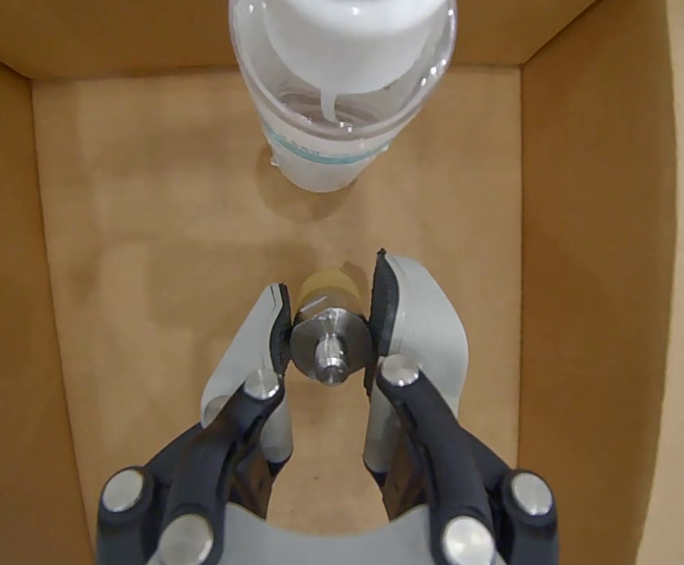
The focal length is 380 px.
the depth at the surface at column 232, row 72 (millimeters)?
The surface at column 232, row 72 appears at a camera distance of 153 mm.
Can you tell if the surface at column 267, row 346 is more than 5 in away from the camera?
No
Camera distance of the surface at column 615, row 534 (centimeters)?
The distance from the camera to the surface at column 615, row 534 is 12.8 cm.
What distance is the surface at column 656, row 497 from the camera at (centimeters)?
The depth of the surface at column 656, row 497 is 11.6 cm.
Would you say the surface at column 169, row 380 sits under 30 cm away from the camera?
Yes
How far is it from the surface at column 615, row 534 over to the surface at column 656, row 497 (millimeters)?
The direct distance between the surface at column 615, row 534 and the surface at column 656, row 497 works out to 24 mm.
